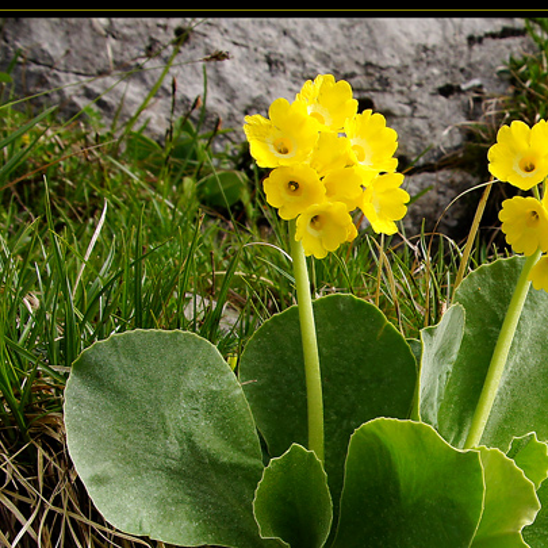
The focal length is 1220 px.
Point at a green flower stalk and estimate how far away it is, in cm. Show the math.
Position in the image: (325, 191)
Endpoints: (320, 459), (328, 75)
Span in pixels = √((328 - 320)² + (459 - 75)²) = 384 px
Real span ≈ 8.9 cm
Distance = focal length × real span / span in pixels = 1220 × 8.9 / 384 = 28.3 cm
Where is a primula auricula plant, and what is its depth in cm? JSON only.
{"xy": [422, 493], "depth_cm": 29.7}
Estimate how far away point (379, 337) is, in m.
0.333
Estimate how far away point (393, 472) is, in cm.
30.3
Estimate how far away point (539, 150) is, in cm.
28.3
